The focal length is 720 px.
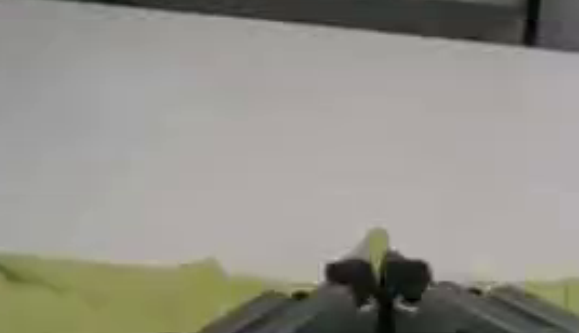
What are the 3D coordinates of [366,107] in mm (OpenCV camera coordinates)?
(52, -40, 472)

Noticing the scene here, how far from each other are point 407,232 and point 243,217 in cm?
8.4

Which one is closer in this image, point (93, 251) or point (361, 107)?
point (93, 251)

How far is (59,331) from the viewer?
0.291 meters

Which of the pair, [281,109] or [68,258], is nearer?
[68,258]

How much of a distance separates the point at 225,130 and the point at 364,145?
88 millimetres

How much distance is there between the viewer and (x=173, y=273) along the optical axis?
32.0cm

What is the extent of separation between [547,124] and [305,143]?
0.155 meters

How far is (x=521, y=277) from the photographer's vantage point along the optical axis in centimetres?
32.0

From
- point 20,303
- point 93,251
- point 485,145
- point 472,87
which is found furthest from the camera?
point 472,87

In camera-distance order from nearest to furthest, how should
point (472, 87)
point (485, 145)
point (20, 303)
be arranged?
point (20, 303)
point (485, 145)
point (472, 87)

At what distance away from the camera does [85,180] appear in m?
0.408

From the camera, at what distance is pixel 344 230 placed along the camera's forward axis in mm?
357

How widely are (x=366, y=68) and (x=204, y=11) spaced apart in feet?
3.572

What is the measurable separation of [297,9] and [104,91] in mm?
1013

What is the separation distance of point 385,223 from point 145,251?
0.116 meters

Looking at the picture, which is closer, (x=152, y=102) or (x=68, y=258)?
(x=68, y=258)

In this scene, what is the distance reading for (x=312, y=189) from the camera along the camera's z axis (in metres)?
0.390

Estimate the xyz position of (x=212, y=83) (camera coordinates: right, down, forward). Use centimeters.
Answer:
(-5.4, -6.0, 51.8)

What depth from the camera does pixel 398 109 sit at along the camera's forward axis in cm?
47.0

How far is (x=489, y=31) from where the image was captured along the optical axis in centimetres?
133.3

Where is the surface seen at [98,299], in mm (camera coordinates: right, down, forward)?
(-78, 54, 308)

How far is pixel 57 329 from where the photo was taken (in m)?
0.293
